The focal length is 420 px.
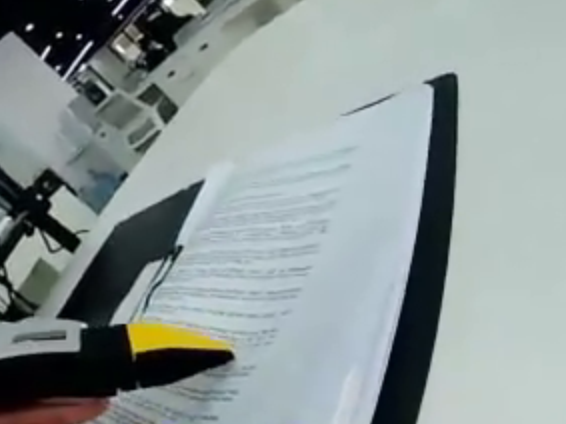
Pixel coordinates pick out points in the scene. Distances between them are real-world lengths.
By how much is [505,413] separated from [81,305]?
0.45 m

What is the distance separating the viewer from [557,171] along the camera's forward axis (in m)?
0.15

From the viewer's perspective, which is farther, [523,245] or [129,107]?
[129,107]

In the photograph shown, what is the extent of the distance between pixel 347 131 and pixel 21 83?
4.93 meters

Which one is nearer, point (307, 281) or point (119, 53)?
point (307, 281)

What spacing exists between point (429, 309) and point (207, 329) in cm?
12.5

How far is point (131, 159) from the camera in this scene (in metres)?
3.55

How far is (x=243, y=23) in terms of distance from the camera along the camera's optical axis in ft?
8.85

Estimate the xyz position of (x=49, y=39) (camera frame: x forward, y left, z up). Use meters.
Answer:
(4.762, 3.065, 2.454)

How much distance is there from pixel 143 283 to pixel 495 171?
0.30 metres

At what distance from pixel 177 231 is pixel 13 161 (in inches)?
184.20

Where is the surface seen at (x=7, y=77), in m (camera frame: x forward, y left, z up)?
(3.874, 3.045, 1.632)

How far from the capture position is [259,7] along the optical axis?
2.83m

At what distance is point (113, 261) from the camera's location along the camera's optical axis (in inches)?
18.36

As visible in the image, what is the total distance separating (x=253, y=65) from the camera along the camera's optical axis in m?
0.74

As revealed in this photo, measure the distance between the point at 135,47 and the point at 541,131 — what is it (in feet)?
18.79

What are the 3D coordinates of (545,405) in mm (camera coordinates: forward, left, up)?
(97, -79, -53)

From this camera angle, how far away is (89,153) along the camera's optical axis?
3.87 metres

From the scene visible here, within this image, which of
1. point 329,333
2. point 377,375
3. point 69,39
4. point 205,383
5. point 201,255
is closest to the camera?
point 377,375

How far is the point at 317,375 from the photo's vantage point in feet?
0.50

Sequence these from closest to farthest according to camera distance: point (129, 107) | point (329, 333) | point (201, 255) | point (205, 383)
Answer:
point (329, 333) → point (205, 383) → point (201, 255) → point (129, 107)

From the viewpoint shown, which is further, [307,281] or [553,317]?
[307,281]

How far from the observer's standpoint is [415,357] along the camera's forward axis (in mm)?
139
